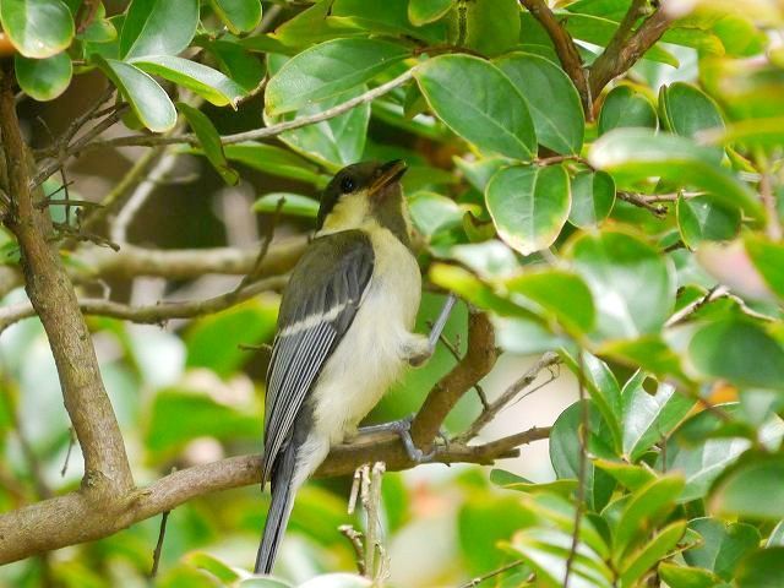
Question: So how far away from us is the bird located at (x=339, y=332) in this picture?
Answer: 60.3 centimetres.

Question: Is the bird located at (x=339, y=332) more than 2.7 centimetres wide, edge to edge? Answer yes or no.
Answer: Yes.

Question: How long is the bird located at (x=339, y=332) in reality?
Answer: 14.5 centimetres.

